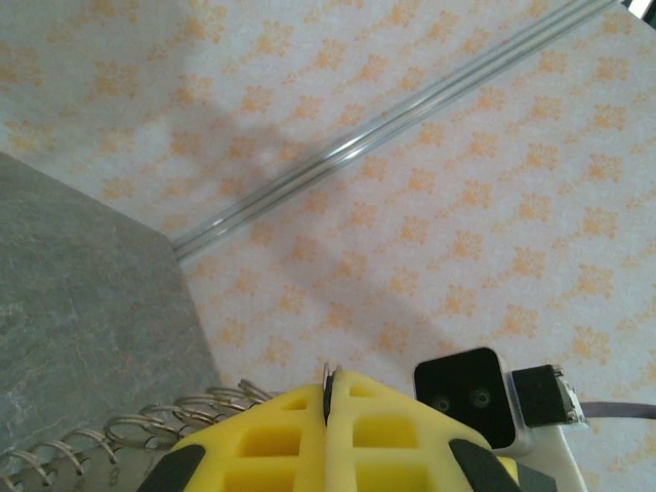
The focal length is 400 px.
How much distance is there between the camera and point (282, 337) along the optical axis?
2.307 feet

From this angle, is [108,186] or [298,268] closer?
[108,186]

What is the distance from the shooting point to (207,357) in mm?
662

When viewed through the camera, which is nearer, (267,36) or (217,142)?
(267,36)

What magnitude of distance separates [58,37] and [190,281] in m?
0.475

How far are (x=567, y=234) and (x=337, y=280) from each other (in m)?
0.375

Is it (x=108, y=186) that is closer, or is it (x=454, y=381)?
(x=454, y=381)

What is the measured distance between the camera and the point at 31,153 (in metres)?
0.493

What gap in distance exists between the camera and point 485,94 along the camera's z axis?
735mm

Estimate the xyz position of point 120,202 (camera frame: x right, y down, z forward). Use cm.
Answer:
(-32.0, -7.0, 63.4)

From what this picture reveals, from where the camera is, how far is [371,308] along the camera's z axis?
0.678m

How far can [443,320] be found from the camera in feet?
2.104

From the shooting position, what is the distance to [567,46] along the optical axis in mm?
720

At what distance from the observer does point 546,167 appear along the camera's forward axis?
66.8cm

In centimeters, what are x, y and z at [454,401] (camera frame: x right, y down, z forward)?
(5.7, 6.7, 17.5)

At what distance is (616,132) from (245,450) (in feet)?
2.614

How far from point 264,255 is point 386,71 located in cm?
38.5

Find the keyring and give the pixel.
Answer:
[328, 374]
